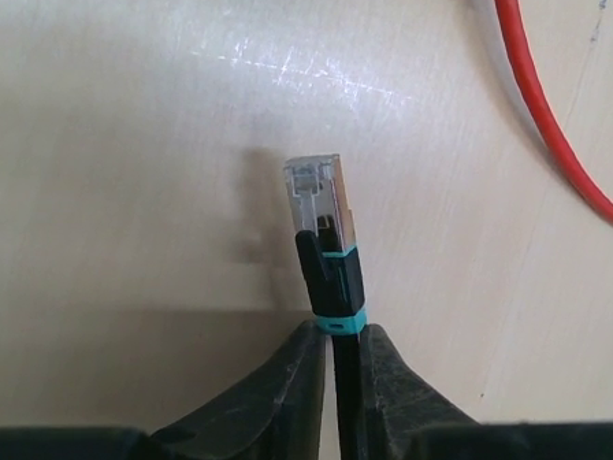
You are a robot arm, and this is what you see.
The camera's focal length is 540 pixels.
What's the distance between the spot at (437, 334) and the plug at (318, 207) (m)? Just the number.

0.079

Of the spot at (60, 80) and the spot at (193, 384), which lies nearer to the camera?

spot at (60, 80)

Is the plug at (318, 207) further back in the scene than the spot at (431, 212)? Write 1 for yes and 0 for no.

0

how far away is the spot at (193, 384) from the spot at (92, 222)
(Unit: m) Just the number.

0.048

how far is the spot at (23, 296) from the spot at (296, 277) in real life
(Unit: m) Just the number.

0.063

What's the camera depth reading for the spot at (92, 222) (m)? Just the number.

0.119

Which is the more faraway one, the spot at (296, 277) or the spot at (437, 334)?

spot at (437, 334)

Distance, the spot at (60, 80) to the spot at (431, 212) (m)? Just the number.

0.101

